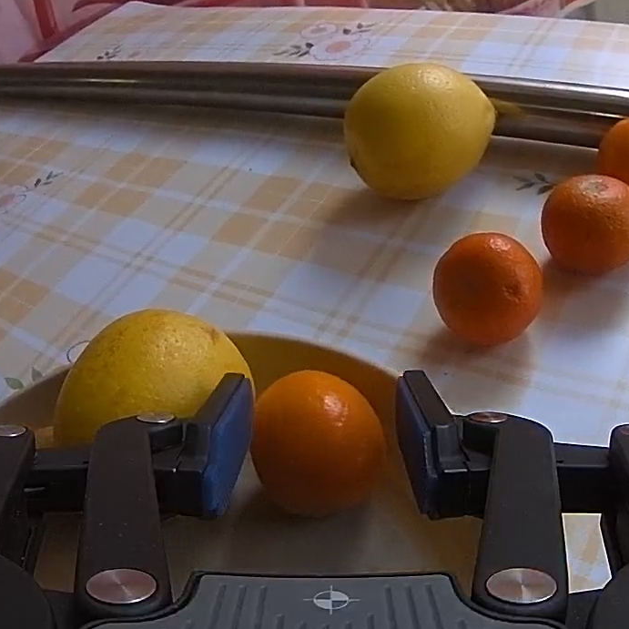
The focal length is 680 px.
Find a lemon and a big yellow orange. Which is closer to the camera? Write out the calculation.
Lemon: at (418, 130), depth: about 25.7 cm
Big yellow orange: at (148, 370), depth: about 16.7 cm
Comparison: 16.7 < 25.7
Answer: big yellow orange
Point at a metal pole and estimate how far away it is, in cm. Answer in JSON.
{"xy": [171, 86], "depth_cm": 40.3}
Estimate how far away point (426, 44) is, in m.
0.416
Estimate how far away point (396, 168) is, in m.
0.264
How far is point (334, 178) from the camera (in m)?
0.315
